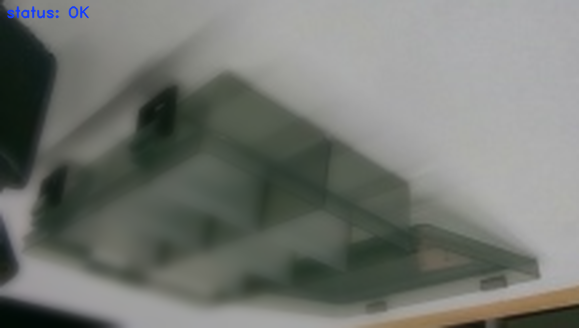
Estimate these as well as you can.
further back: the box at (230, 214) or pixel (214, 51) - The box at (230, 214).
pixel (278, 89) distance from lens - 10.3 in.
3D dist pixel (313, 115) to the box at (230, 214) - 2.5 in.
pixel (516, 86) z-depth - 9.2 in.
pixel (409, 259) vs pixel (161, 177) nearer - Pixel (161, 177).
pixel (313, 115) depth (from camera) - 10.8 in.
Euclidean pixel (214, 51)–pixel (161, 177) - 2.6 in.
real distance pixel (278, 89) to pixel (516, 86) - 4.1 in.
